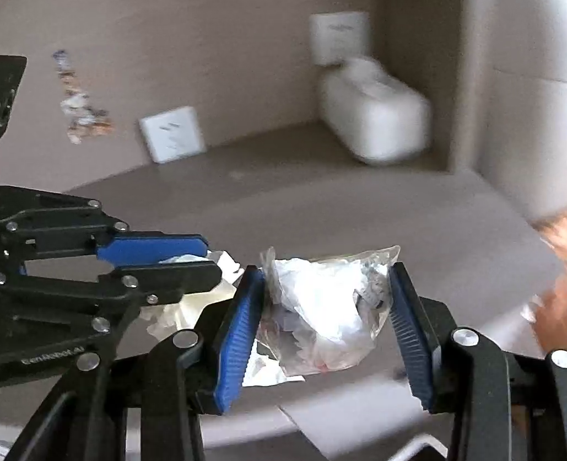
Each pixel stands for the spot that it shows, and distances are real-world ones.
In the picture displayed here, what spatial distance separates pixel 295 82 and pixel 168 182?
0.845 ft

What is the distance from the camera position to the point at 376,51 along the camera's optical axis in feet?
1.621

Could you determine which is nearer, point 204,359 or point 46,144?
point 204,359

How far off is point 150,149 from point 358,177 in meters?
0.353

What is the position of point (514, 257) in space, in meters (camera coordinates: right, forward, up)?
(0.239, 0.295, -0.035)

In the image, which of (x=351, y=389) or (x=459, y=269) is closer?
(x=351, y=389)

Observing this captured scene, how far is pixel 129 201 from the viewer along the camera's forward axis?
1.572 feet

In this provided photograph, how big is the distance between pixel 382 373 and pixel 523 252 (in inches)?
7.88

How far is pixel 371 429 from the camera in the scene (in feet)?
1.768

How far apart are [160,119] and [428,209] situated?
0.422 m

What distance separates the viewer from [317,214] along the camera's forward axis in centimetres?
39.4

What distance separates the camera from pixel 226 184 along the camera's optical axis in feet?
1.533

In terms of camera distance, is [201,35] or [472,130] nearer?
[472,130]

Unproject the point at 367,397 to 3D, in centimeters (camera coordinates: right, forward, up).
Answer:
(9.4, 36.6, -20.5)

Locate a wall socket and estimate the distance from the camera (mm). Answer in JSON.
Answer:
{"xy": [338, 37], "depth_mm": 471}

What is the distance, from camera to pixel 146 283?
0.142 m

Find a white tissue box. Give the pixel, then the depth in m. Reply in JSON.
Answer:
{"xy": [373, 120], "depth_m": 0.402}

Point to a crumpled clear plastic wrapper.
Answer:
[326, 310]

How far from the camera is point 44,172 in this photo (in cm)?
51.8

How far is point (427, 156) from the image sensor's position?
44.0cm
